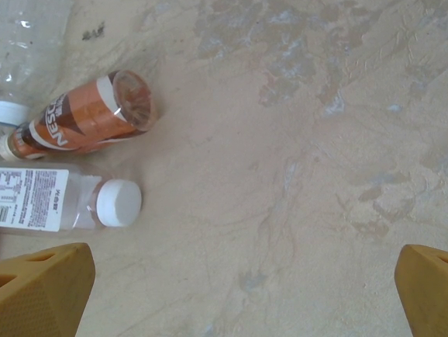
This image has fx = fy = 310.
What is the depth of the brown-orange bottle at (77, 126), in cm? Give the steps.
Real size ~ 5.4 cm
Endpoints: (66, 93), (86, 152)
Size in the image = sqrt((86 - 66)**2 + (152 - 93)**2) = 62 px
Depth = focal length * real size / size in the image = 310 * 5.4 / 62 = 27.0 cm
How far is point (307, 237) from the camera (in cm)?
24.4
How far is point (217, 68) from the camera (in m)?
0.295
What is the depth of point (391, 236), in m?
0.230
